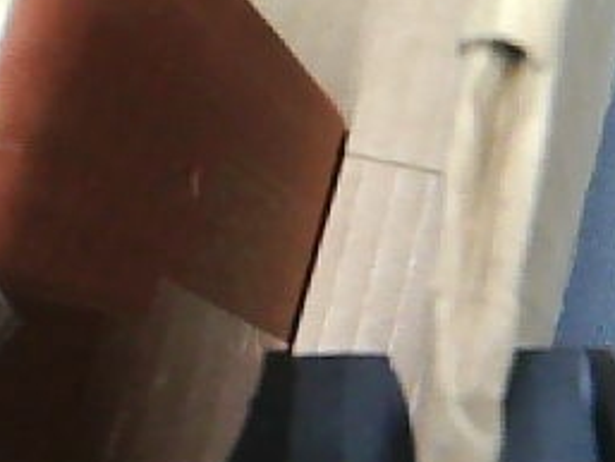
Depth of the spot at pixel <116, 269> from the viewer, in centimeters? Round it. ~15 cm
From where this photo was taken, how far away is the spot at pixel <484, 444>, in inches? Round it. ~4 in
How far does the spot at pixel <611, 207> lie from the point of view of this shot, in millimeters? ~606 mm
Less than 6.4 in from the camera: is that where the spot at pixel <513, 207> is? Yes
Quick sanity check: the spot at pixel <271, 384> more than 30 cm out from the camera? No
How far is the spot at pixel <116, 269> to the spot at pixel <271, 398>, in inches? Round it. ~2 in
